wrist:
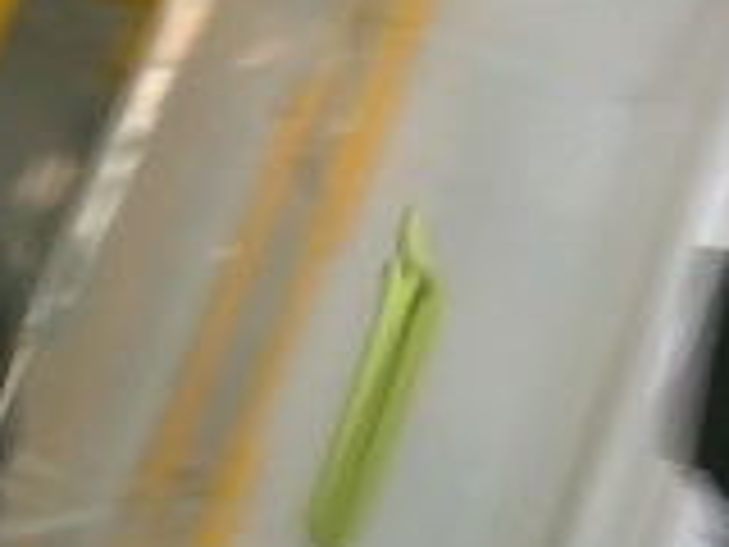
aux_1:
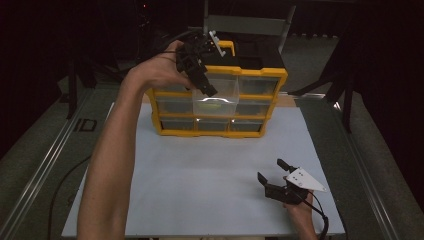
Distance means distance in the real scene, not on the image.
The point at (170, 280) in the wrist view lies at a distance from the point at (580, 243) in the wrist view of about 21.0 centimeters.
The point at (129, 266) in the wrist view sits 20.6 centimeters from the camera.
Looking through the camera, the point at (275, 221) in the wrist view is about 29.7 centimeters away.
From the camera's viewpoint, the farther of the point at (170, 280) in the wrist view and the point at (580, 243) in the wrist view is the point at (580, 243) in the wrist view.
